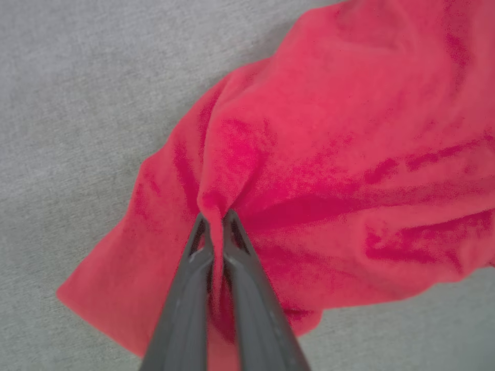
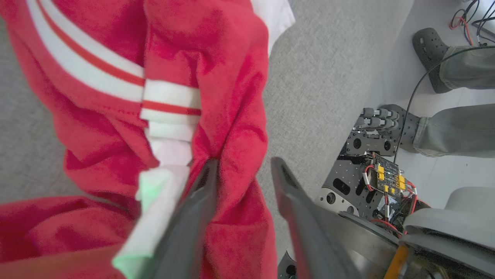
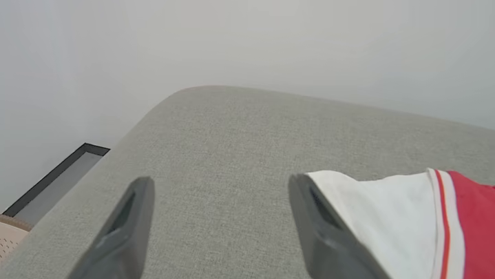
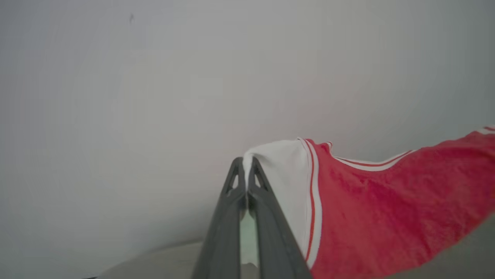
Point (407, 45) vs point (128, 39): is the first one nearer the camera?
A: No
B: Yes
A

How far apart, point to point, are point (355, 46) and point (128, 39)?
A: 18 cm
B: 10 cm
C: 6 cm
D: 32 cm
D

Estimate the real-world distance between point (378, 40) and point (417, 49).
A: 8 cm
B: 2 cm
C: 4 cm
A

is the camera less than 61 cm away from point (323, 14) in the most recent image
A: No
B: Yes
B

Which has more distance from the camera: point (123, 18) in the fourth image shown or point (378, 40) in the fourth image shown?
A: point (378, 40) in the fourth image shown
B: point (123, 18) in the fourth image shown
A

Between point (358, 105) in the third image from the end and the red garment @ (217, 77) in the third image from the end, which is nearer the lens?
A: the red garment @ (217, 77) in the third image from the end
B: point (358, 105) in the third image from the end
A

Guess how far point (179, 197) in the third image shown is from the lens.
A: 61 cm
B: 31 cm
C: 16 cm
B

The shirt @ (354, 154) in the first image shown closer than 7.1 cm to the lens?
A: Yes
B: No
B

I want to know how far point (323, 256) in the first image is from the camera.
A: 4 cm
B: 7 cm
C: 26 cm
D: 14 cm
D

